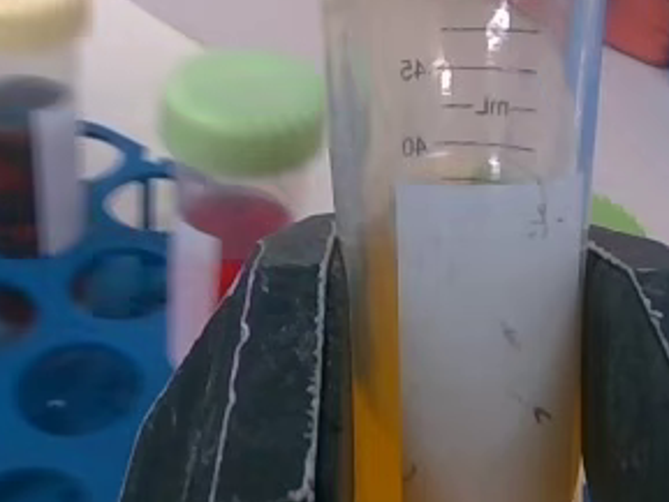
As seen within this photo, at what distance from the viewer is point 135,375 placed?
222 millimetres

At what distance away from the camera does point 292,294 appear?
0.078 m

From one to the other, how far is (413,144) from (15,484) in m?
0.150

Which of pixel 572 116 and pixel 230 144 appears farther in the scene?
pixel 230 144

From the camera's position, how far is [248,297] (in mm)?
79

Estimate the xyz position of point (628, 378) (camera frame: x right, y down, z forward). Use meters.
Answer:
(0.025, 0.011, 0.078)

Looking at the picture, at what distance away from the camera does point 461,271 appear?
0.079m

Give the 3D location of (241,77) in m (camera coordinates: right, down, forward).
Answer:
(-0.019, -0.037, 0.190)

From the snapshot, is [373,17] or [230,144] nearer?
[373,17]

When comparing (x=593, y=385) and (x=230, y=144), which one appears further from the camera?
(x=230, y=144)

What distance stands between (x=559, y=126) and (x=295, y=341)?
0.098ft

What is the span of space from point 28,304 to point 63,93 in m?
0.054

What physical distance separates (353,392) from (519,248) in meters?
0.023

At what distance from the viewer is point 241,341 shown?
72mm

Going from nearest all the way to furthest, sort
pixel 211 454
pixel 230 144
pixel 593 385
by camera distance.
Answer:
pixel 211 454
pixel 593 385
pixel 230 144

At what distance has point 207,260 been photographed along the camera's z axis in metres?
0.196

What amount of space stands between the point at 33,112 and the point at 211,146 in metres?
0.066

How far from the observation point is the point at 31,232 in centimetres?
24.1

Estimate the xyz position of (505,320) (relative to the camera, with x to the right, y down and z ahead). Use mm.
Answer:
(15, 6, 81)

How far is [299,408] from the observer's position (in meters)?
0.065

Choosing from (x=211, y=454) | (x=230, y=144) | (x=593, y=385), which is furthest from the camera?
(x=230, y=144)

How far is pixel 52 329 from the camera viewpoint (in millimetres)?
227
